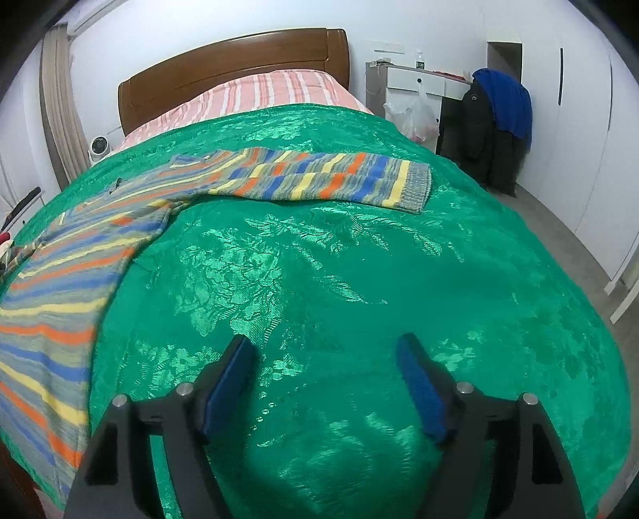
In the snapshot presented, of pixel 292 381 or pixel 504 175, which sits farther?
pixel 504 175

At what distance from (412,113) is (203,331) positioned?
1.774m

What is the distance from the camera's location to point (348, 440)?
8.3 centimetres

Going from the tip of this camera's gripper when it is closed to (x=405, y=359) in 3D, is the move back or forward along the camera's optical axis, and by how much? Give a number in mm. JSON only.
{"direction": "back", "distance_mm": 30}

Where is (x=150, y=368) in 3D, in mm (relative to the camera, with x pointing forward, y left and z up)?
(107, 94, -52)

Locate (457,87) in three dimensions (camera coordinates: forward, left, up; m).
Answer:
(1.162, -0.982, 1.332)

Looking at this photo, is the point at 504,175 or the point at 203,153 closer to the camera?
the point at 203,153

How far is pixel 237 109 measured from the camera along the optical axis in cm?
109.2

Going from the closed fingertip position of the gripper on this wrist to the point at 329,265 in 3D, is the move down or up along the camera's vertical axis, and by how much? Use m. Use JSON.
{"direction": "up", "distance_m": 0.042}

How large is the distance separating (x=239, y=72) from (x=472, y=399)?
2.038m

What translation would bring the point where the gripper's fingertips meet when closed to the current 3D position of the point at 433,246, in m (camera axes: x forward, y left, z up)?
(0.026, -0.076, 0.056)

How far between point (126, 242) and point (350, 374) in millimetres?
232

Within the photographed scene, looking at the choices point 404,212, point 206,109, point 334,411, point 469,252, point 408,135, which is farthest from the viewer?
point 408,135

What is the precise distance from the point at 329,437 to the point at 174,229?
22.2 centimetres

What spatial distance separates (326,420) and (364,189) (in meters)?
0.191

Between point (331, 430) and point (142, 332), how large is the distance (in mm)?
126

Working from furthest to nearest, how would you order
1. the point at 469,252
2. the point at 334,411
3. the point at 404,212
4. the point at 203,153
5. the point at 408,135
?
1. the point at 408,135
2. the point at 203,153
3. the point at 404,212
4. the point at 469,252
5. the point at 334,411

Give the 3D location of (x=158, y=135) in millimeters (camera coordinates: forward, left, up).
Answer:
(846, 765, 662)

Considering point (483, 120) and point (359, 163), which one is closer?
point (359, 163)

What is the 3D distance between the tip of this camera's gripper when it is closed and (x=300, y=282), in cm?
3.9

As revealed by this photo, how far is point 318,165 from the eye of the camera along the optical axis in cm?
26.0

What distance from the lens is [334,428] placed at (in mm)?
88

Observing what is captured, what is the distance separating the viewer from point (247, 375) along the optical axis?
10.1cm

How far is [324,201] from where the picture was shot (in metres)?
0.212

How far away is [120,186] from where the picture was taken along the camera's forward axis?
379mm

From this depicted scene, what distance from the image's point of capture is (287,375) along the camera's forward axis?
108 mm

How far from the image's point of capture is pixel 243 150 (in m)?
0.355
